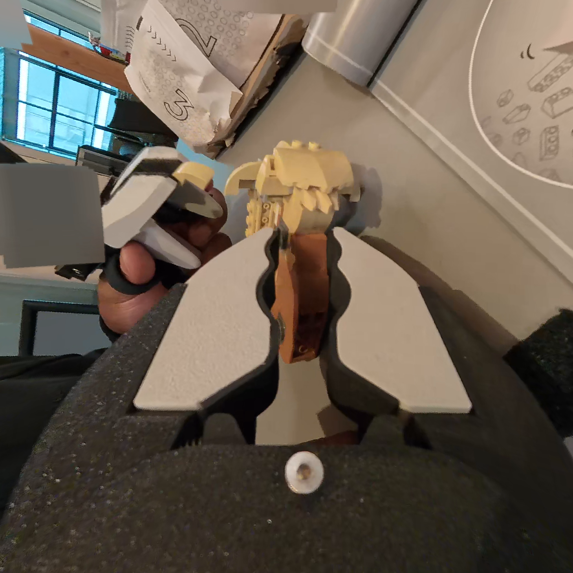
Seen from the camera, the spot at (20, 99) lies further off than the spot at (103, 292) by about 176.4 inches.
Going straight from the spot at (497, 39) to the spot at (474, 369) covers 4.4 inches.
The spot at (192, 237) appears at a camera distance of 9.0 inches.
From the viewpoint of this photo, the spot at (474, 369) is 2.8 inches away.
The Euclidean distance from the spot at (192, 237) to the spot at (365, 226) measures 5.1 inches.
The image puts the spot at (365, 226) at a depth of 6.0 inches.
